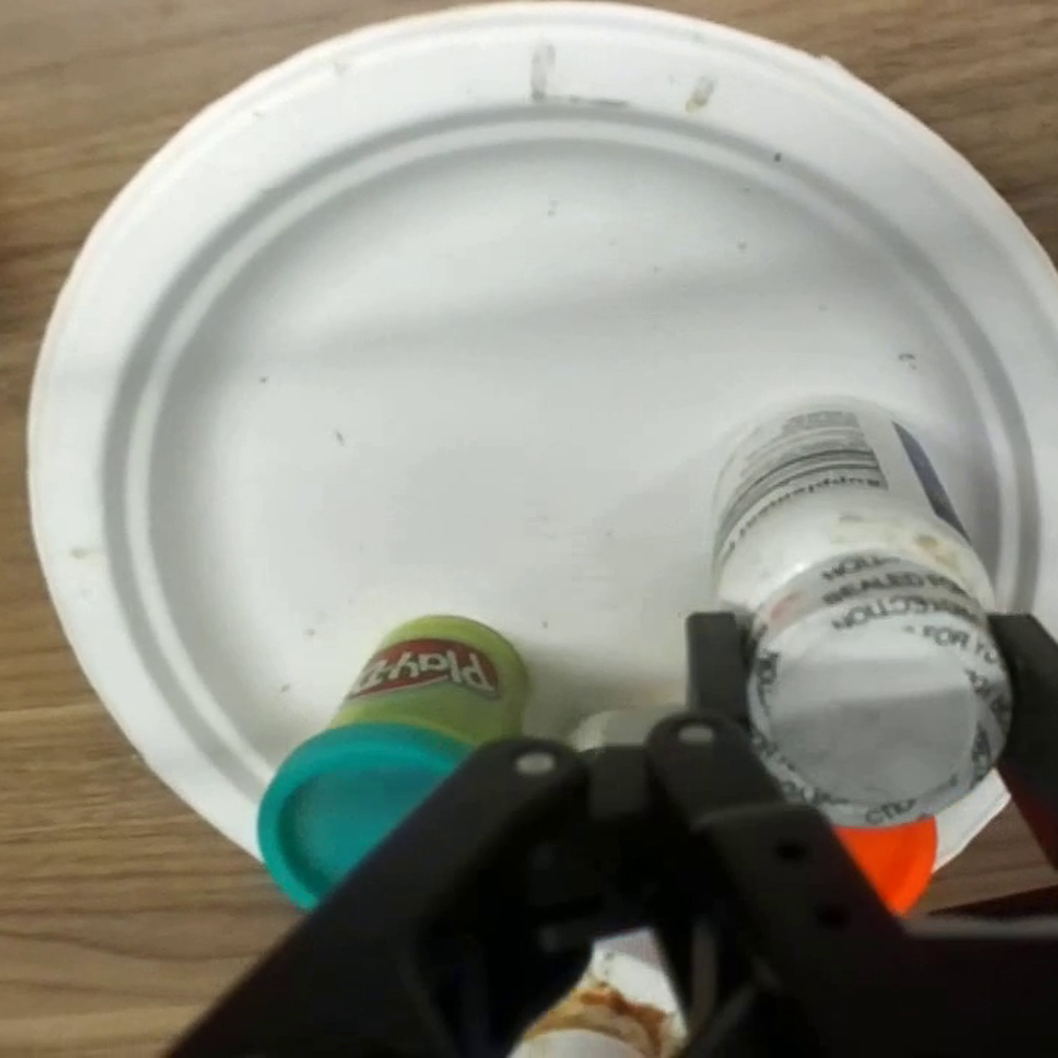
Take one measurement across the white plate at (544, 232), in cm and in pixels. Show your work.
Actual size ≈ 19.9 cm
Edge pixels: (32, 503), (1052, 269)
Size in pixels = √((1052 − 32)² + (503 − 269)²) = 1046 px
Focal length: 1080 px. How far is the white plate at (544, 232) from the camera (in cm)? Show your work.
Distance from the camera = focal length × actual size ÷ size in pixels = 1080 × 19.9 ÷ 1046 = 20.5 cm
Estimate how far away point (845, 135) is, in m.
0.179
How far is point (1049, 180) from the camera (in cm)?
20.1
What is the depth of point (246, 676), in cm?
24.6
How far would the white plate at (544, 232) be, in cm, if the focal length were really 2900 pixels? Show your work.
Distance from the camera = focal length × actual size ÷ size in pixels = 2900 × 19.9 ÷ 1046 = 55.2 cm
